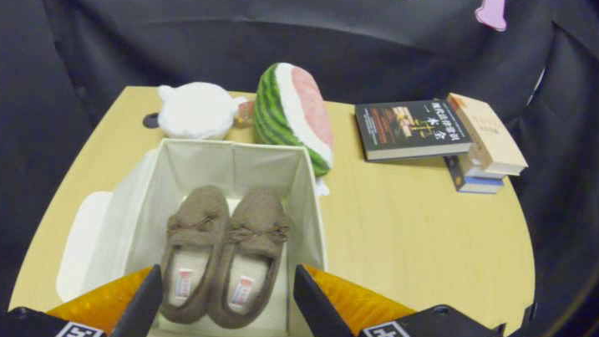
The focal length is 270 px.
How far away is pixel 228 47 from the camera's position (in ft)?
2.182

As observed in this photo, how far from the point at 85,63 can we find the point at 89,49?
6.2 cm

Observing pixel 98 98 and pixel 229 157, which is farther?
pixel 98 98

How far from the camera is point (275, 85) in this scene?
0.487 meters

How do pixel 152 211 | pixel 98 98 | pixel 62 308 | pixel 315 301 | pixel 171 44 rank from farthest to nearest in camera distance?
pixel 98 98, pixel 171 44, pixel 152 211, pixel 315 301, pixel 62 308

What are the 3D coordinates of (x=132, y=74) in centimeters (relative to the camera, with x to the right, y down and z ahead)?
(-51.0, -34.0, 67.6)

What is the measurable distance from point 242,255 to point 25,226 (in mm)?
895

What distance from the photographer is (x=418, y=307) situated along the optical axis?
0.366 metres

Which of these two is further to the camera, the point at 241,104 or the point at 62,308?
the point at 241,104

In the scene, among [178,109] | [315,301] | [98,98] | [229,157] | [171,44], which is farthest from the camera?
[98,98]

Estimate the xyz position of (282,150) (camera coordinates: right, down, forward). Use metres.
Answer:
(-0.021, -0.026, 0.351)

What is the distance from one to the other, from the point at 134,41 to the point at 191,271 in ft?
2.362

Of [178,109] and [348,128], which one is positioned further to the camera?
[348,128]

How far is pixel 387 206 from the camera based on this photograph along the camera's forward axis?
51.0 centimetres

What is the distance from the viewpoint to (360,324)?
0.297ft

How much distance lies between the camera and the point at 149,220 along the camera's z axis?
0.268 m

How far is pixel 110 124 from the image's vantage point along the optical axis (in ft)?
1.741

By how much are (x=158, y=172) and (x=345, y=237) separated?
1.056 feet

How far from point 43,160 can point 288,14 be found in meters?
0.947

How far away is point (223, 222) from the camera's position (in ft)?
1.081

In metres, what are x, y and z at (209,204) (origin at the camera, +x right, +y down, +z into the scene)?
(-0.120, 0.057, 0.347)

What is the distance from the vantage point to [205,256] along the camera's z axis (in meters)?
0.306

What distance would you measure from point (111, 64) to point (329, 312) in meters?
0.906
